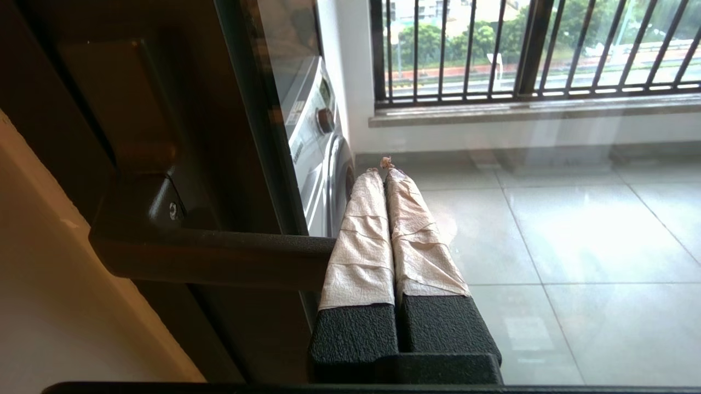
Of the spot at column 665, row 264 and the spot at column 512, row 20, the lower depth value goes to the spot at column 665, row 264.
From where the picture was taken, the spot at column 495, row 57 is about 6.4 ft away.
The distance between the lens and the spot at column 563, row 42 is 6.1 ft.
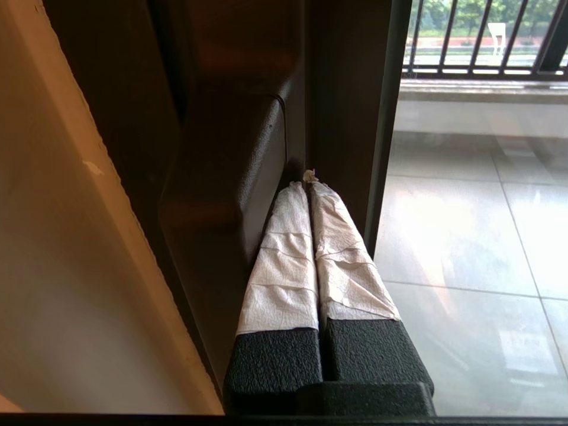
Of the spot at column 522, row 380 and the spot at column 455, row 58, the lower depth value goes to the spot at column 522, row 380.
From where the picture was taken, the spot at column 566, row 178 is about 5.9 ft away.
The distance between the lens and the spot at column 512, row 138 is 6.3 ft.
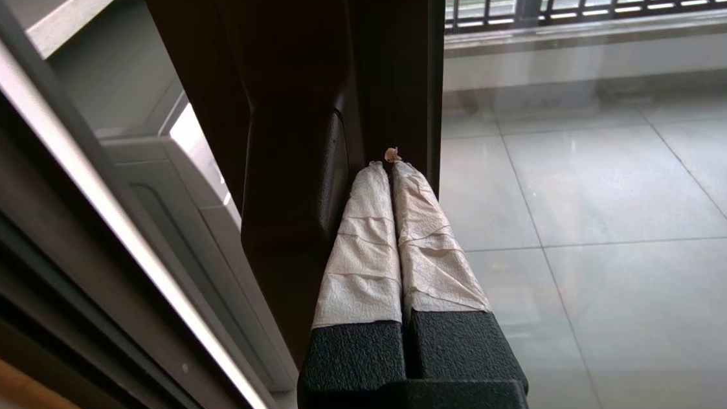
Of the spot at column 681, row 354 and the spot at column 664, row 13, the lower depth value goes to the spot at column 681, row 354.
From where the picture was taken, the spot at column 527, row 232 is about 4.9 ft away.
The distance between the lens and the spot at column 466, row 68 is 6.5 ft.
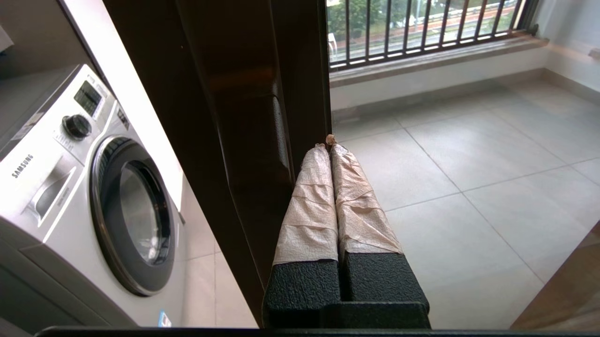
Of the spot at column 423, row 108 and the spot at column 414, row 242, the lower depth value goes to the spot at column 414, row 242.
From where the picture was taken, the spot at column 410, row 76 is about 6.8 ft away.
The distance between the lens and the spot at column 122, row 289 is 2.4 ft.
